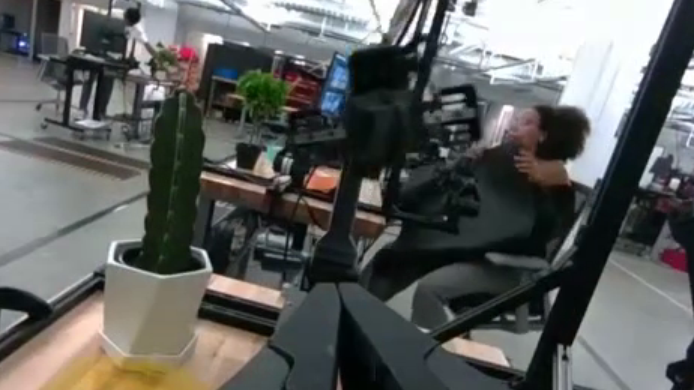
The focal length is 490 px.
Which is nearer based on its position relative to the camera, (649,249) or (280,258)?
(280,258)

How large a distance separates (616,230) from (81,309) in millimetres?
785

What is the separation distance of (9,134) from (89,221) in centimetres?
254.9

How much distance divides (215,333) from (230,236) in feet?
6.090

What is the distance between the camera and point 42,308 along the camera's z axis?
24.07 inches

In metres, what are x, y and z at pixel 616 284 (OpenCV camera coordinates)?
(2.771, 0.934, 5.237)

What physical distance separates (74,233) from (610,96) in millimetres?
5060

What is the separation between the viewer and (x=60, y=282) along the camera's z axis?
2.377m

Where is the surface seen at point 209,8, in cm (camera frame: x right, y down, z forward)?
(-153.9, -207.8, 540.0)

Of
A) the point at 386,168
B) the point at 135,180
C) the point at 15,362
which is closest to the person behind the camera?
the point at 386,168

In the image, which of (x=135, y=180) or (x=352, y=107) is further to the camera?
(x=135, y=180)

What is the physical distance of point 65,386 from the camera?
523 mm

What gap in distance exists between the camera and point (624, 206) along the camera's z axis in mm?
706

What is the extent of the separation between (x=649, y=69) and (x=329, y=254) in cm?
49.7

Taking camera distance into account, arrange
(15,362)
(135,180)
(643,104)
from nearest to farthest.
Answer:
(15,362), (643,104), (135,180)

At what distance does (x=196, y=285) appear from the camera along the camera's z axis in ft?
1.962

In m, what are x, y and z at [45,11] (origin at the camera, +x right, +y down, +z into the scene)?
(-3.597, -2.203, 5.575)

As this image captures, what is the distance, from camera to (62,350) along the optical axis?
1.917ft

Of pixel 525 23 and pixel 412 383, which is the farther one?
pixel 525 23

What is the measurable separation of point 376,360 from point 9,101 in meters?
6.934

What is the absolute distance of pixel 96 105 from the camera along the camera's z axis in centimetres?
542.1

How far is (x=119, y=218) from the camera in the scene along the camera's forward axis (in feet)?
11.409

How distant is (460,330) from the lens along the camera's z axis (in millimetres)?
756
